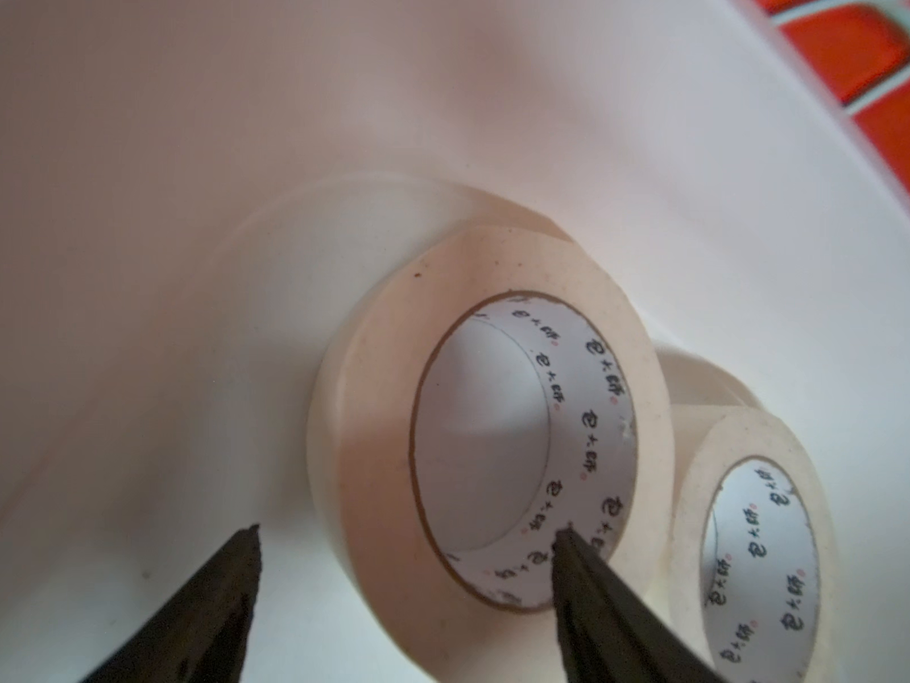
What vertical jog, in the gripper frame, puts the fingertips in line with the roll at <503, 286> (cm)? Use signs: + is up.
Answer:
4.9
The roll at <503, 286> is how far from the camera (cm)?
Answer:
11.2
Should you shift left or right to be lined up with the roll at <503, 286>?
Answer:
right
